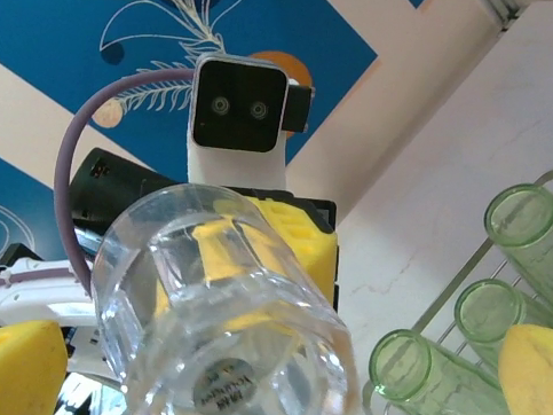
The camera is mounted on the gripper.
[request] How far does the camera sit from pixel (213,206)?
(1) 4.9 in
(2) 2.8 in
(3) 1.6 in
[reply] 1
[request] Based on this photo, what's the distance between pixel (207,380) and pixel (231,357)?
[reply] 0.3 in
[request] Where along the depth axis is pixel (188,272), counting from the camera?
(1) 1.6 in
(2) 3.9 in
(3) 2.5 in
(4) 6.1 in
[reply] 2
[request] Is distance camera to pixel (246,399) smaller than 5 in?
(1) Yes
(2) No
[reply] 1
